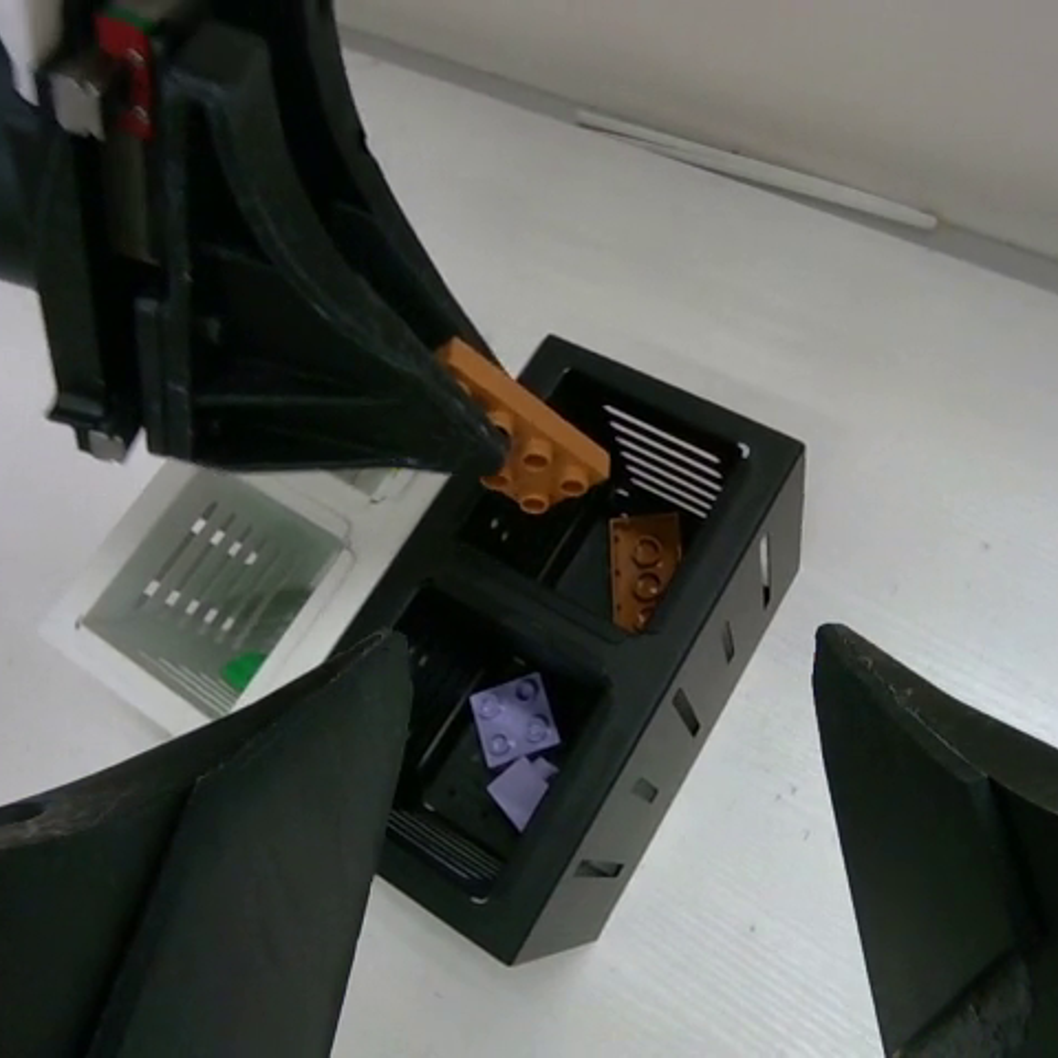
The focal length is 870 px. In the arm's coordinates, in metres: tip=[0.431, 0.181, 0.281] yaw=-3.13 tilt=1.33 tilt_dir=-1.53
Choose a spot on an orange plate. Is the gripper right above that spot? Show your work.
Orange plate: at (556, 463)
Going straight down, the gripper lands at: (713, 833)
Error right in the image ≈ -0.030 m
Error up in the image ≈ 0.081 m
Image right, in the arm's axes = (cos(yaw), sin(yaw)) = (cos(-3.13), sin(-3.13)) = (-1.000, -0.012)
Image up, in the arm's axes = (-sin(yaw), cos(yaw)) = (0.012, -1.000)
Move = error right · image right + error up · image up = -0.030 · (-1.000, -0.012) + 0.081 · (0.012, -1.000) = (0.031, -0.081) m
Target = tip + move = (0.431, 0.181) + (0.031, -0.081) = (0.462, 0.100) m
Length of the move = √(0.031² + (-0.081)²) = 0.087 m
Lined up (within 0.02 m)? 0.087 ≥ 0.02, so no
